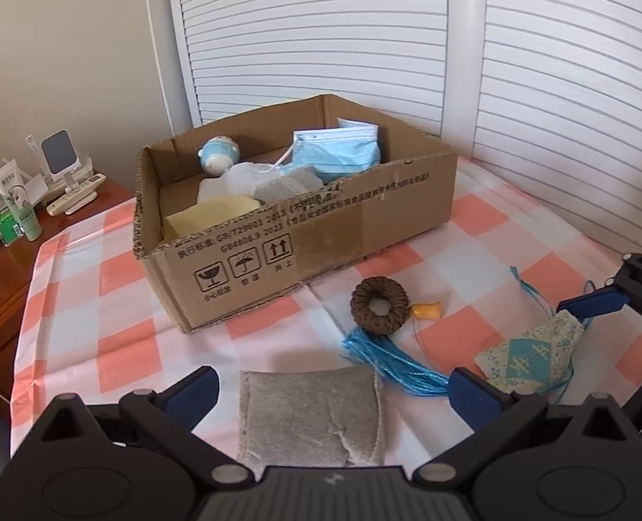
[request] Of the brown scrunchie at [379, 304] and the small blue toy at [217, 154], which is a longer way from the camera?
[A] the small blue toy
[B] the brown scrunchie
[reply] A
[request] Of the cardboard box at [338, 233] and the face mask at [335, 151], which is a longer way from the camera?
[A] the face mask
[B] the cardboard box
[reply] A
[request] Of the grey fabric pouch at [308, 415] and the point at [380, 37], which is a longer way from the camera?
[A] the point at [380, 37]
[B] the grey fabric pouch at [308, 415]
[reply] A
[request] Of the orange earplug at [427, 309] and the point at [515, 49], which is a longer way from the camera?
[A] the orange earplug at [427, 309]
[B] the point at [515, 49]
[reply] B
[request] Of the point at [105, 262] and the point at [490, 444], which is a longer way from the camera?
[A] the point at [490, 444]
[B] the point at [105, 262]
[reply] B
